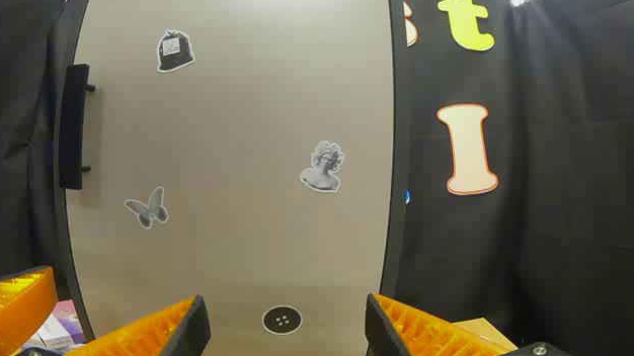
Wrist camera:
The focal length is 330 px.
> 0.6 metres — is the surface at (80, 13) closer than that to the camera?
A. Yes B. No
A.
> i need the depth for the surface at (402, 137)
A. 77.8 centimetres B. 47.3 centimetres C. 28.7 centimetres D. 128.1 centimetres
C.
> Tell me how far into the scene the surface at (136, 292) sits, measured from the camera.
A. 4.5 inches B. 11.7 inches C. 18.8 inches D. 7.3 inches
B.
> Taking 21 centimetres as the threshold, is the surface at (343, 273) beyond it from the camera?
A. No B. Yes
B.
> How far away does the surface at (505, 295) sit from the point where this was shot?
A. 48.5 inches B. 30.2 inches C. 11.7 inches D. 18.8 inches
B.
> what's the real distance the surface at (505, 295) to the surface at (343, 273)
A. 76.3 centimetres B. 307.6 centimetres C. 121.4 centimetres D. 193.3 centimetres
A.
